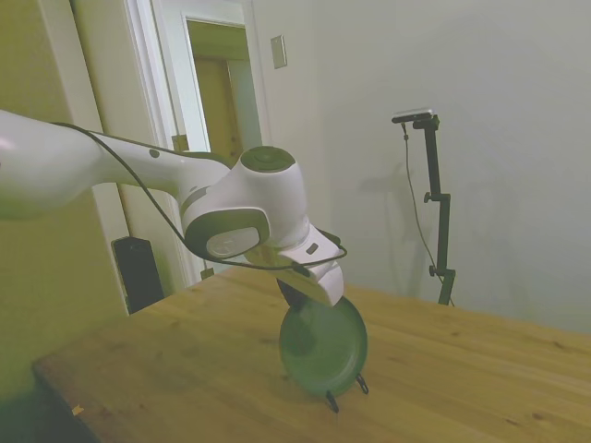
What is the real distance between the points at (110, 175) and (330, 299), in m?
0.36
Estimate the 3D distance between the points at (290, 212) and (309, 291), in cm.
16.4
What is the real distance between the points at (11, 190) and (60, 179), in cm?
4.2
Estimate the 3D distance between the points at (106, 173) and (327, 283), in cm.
33.9
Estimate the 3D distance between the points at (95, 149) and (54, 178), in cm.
7.6
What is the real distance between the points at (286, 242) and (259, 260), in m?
0.14
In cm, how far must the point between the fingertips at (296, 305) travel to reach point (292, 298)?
1.9
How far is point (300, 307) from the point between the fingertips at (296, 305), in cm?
3.3
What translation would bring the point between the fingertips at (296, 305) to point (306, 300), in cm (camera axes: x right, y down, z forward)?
1.7, -1.7, -2.9
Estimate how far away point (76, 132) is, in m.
0.41
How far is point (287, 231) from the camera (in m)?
0.52
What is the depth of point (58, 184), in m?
0.37
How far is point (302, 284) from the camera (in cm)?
59.7
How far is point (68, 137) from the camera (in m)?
0.39
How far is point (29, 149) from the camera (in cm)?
34.6
